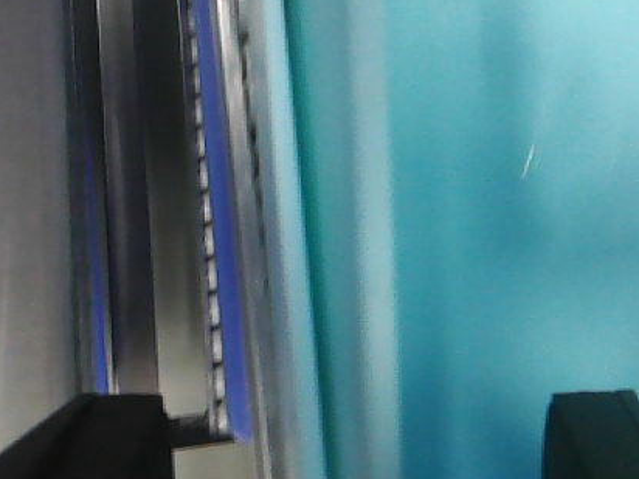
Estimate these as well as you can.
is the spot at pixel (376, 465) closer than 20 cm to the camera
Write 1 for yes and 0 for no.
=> 1
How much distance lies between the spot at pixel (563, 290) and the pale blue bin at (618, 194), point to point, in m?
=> 0.030 m.
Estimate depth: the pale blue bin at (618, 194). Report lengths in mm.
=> 204 mm.
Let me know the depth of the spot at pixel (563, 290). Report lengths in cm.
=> 20.5 cm.
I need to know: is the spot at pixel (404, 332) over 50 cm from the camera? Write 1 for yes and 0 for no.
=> 0
